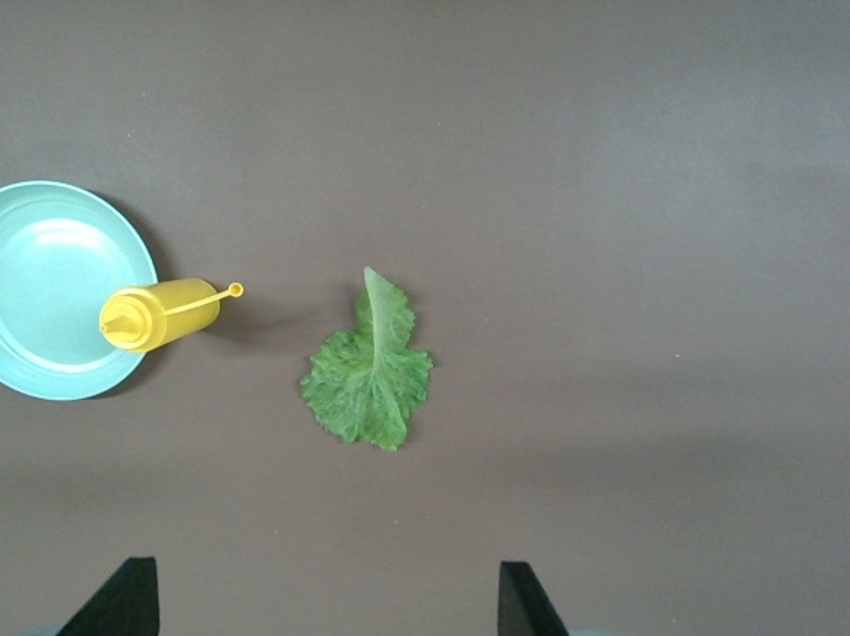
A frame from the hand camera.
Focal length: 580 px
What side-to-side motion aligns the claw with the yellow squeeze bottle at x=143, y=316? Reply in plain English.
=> The lateral shift required before the jaws line up with the yellow squeeze bottle at x=143, y=316 is 14.4 centimeters left.
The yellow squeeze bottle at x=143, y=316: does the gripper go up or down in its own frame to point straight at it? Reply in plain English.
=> To aim directly at the yellow squeeze bottle at x=143, y=316, the end effector must shift, in its own frame, up.
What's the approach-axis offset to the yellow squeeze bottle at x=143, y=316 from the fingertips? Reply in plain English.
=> Along the tool axis, the yellow squeeze bottle at x=143, y=316 sits beyond the tool tip by 24.6 centimeters.
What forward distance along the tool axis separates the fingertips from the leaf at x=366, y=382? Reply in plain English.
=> In the gripper's forward direction, the gap from the tips to the leaf at x=366, y=382 measures 38.7 centimeters.
